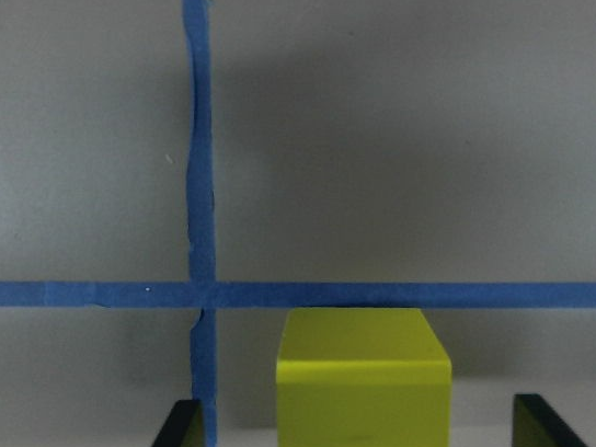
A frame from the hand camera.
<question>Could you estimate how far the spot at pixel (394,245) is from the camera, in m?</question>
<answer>I'd say 0.186 m.</answer>
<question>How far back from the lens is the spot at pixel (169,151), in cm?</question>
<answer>Close to 18.5 cm.</answer>
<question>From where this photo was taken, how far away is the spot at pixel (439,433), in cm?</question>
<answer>The camera is 13.9 cm from the spot at pixel (439,433).</answer>
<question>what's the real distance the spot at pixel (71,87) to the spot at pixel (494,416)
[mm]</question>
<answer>They're about 199 mm apart.</answer>
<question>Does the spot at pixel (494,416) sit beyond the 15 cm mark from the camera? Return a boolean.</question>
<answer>true</answer>
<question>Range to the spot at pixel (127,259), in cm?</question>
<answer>19.1 cm.</answer>
